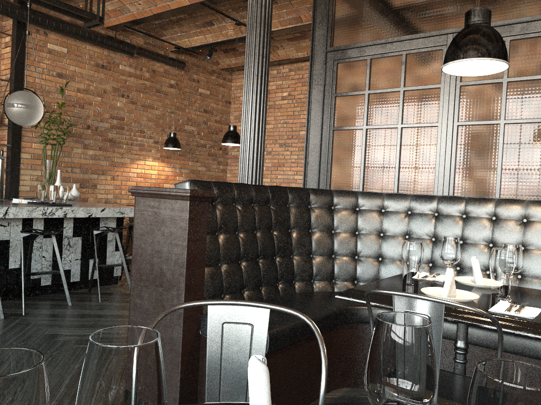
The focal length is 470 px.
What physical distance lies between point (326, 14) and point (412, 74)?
1046 millimetres

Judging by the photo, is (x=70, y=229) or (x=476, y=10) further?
(x=70, y=229)

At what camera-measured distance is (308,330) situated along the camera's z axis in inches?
97.4

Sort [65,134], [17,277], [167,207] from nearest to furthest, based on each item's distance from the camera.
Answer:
[167,207] → [17,277] → [65,134]

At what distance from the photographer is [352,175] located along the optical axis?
4.09 meters

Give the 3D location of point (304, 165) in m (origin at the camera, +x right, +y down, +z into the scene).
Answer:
(0.31, -0.34, 4.33)

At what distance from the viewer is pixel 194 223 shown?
2.38 metres

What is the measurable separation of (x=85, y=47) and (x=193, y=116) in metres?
2.28

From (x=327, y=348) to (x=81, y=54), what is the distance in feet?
19.2

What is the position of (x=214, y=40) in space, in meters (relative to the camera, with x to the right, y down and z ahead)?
(-0.89, -2.56, 7.42)

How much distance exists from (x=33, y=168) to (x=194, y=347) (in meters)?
4.90

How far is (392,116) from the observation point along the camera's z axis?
3884 millimetres

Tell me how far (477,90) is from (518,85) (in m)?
0.27

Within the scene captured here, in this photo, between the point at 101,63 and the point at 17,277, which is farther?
the point at 101,63

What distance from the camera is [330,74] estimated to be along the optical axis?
4209 mm

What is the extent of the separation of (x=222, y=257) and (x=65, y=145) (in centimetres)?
488

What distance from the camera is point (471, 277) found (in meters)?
2.45

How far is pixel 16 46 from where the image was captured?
19.7 ft

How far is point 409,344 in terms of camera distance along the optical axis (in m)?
0.58

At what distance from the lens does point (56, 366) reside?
2.92 metres

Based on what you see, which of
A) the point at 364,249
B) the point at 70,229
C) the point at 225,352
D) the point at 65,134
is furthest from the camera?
the point at 65,134

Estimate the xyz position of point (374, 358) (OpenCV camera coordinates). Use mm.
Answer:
(134, 203, 607)

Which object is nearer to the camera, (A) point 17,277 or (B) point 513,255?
(B) point 513,255
